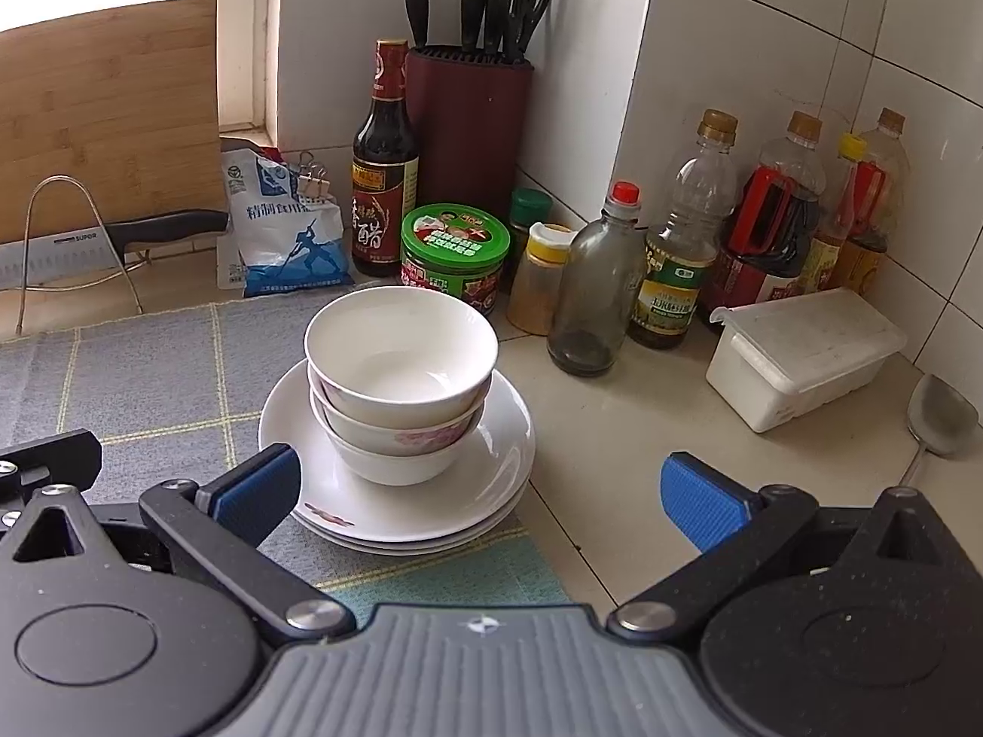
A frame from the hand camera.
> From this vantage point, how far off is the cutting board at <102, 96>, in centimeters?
roughly 41.6 centimeters
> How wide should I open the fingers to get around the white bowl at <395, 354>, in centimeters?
roughly 10.9 centimeters
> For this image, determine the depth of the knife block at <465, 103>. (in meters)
roughly 0.521 meters
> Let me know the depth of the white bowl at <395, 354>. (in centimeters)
roughly 35.9 centimeters
